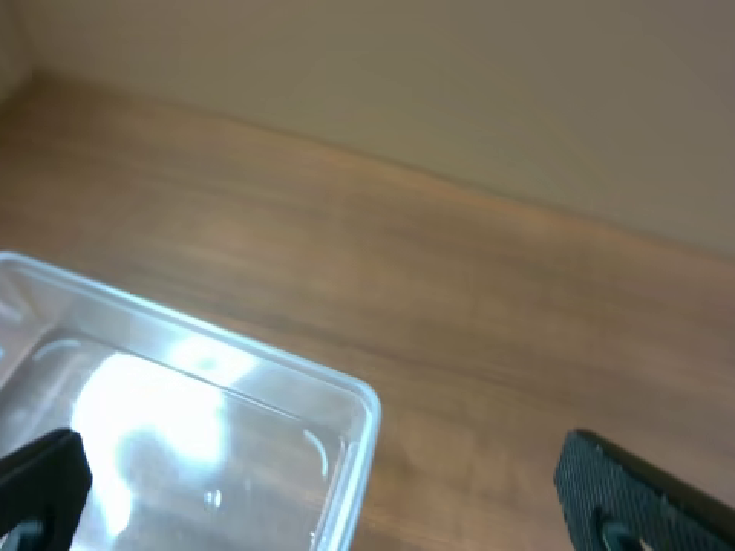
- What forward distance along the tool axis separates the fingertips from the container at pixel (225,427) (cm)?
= 24.5
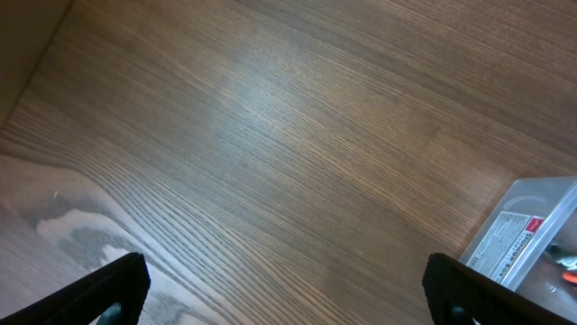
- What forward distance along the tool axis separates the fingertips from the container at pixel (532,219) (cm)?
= 11.8
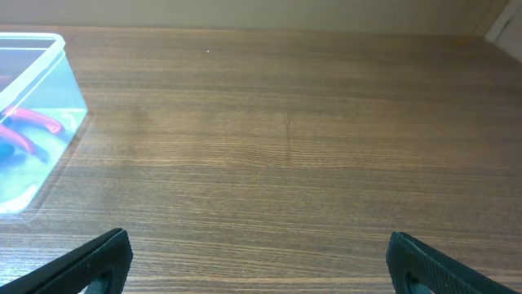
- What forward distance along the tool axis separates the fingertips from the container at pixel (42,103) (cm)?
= 20.1
